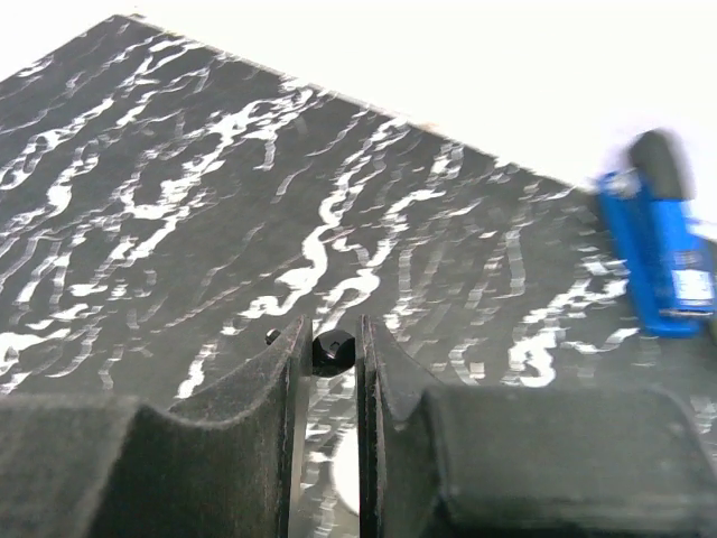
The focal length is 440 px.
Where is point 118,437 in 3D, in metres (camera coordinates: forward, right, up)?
(0.031, -0.017, -0.012)

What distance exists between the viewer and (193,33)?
501 mm

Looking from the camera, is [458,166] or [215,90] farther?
[215,90]

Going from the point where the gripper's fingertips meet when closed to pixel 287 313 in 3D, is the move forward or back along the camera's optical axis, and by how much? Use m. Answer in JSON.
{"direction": "forward", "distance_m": 0.158}

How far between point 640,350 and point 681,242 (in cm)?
7.8

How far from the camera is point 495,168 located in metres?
0.39

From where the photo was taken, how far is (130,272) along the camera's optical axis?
0.32 m

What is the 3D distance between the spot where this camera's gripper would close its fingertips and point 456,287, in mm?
189

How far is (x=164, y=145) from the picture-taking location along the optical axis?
39.7cm

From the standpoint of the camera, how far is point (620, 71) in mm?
333

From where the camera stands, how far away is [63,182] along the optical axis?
0.37m

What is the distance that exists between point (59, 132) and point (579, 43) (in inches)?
17.89

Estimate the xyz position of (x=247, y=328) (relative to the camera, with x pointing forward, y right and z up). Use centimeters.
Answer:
(30.0, -7.6, -3.8)

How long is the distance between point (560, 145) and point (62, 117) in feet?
1.53

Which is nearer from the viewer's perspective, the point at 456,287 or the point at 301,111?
the point at 456,287

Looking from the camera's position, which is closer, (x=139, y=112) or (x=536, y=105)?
(x=536, y=105)

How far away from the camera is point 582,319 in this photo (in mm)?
308

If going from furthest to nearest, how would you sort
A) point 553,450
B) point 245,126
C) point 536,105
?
point 245,126 > point 536,105 > point 553,450

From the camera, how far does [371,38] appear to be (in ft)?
1.37

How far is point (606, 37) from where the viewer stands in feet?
1.06

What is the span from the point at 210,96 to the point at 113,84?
10.3 centimetres

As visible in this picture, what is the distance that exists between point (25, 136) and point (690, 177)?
23.08 inches

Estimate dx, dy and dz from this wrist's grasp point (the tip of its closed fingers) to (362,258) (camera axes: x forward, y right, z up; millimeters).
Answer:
(184, 10, 28)

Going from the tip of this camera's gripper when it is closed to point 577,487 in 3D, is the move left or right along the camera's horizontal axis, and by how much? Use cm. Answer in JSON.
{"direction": "right", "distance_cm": 2.3}

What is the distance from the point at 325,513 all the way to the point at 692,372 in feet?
0.83

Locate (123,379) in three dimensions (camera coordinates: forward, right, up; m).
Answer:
(0.279, -0.150, -0.068)

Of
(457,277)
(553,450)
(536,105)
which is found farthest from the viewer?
(536,105)
